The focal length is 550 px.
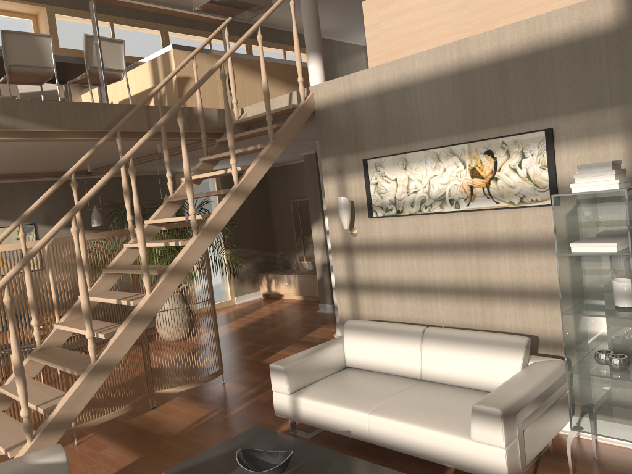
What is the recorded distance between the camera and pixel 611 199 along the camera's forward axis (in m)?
3.01

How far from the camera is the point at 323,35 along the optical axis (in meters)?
11.6

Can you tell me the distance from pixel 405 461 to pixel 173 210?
9.23 ft

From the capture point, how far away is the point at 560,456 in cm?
333

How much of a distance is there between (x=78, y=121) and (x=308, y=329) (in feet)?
13.2

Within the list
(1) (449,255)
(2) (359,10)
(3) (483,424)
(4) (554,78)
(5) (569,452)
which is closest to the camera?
(3) (483,424)

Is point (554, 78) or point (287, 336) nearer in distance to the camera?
point (554, 78)

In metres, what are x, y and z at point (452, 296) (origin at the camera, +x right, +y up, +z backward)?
(1.02, -0.45, -4.10)

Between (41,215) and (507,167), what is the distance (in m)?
6.29

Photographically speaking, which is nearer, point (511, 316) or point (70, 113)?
point (511, 316)

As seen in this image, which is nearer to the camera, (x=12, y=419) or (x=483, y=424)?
(x=483, y=424)

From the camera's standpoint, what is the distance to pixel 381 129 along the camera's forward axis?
435 cm

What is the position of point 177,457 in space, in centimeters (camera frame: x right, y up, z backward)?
(-99, -157, -391)

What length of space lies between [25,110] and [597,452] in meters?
4.56

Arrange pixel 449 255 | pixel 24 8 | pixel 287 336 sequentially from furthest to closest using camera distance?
pixel 24 8
pixel 287 336
pixel 449 255

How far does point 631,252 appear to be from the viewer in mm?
2663

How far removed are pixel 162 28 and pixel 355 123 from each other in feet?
18.7

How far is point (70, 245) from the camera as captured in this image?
772cm

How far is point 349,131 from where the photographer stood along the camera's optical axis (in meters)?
4.58

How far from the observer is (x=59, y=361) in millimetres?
3599

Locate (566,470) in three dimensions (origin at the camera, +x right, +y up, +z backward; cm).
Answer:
(145, -135, -316)

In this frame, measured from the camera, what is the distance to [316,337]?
22.3 ft

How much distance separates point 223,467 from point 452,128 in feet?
8.84
